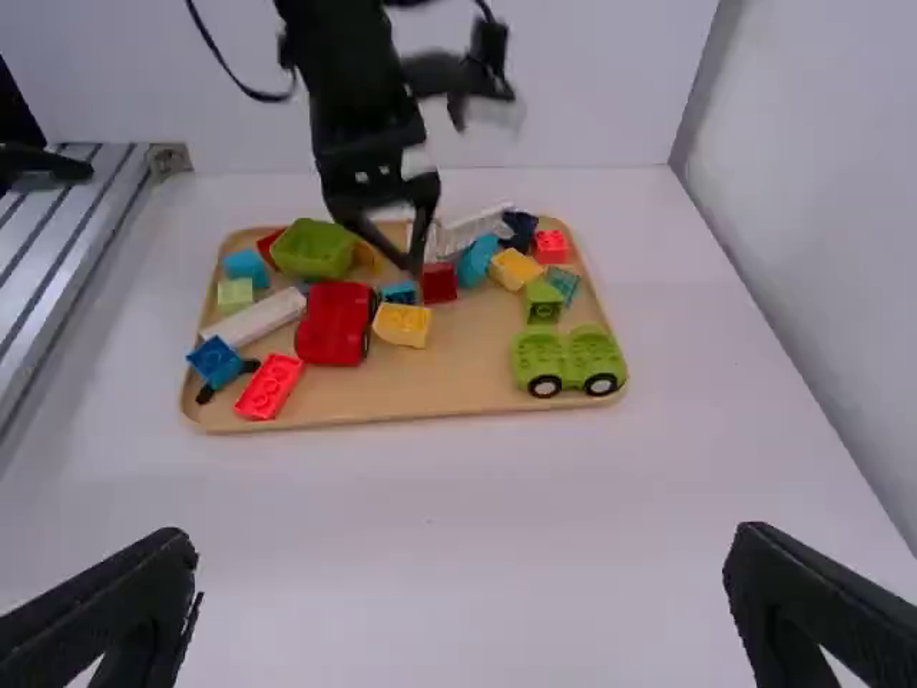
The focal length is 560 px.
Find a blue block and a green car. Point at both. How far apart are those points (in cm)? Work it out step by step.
Blue block: pixel (215, 359), depth ≈ 46.5 cm
Green car: pixel (552, 361), depth ≈ 47.5 cm
Gap across the image ≈ 28.0 cm
Depth gap = 47.5 - 46.5 = 1.0 cm
Distance = sqrt(gap across the image^2 + depth gap^2) = sqrt(28.0^2 + 1.0^2) = 28.0 cm
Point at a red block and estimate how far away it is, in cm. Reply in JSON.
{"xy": [268, 387], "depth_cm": 46.2}
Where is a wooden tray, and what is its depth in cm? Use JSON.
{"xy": [460, 376], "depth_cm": 49.6}
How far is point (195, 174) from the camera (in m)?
0.711
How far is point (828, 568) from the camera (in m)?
0.073
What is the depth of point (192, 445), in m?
0.441
